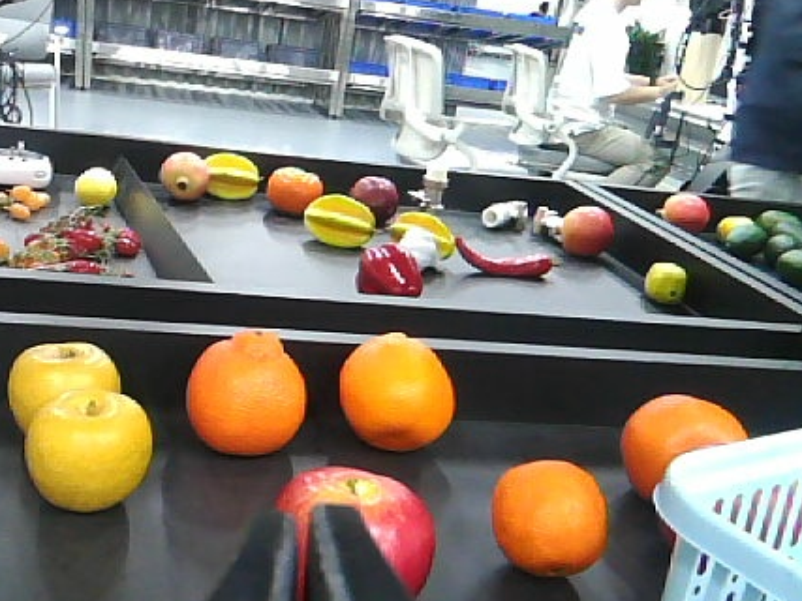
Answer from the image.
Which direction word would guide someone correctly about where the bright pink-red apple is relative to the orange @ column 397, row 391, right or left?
right
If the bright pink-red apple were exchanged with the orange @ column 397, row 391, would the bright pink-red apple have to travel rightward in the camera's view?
no
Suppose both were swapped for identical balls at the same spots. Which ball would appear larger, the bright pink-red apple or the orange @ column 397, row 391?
the orange
